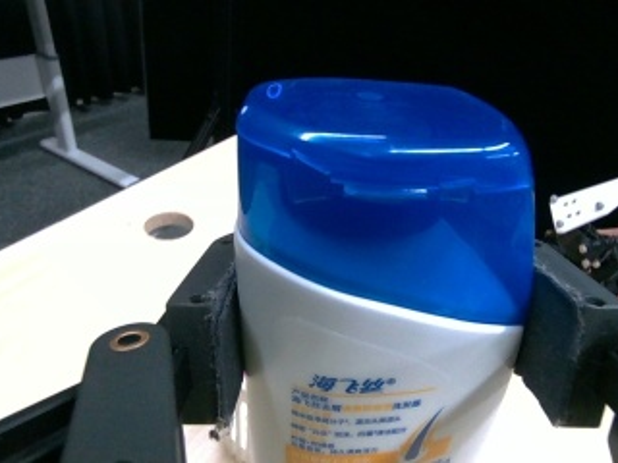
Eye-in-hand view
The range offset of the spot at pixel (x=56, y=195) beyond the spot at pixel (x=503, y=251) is 147.0 cm.
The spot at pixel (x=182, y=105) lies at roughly 154.7 cm from the camera.
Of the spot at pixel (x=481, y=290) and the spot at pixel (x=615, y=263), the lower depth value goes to the spot at pixel (x=481, y=290).
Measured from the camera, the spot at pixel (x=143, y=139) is 191.0 cm away.
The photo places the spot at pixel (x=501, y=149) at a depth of 6.2 cm.
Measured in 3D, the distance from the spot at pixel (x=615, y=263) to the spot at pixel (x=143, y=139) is 191.1 cm.
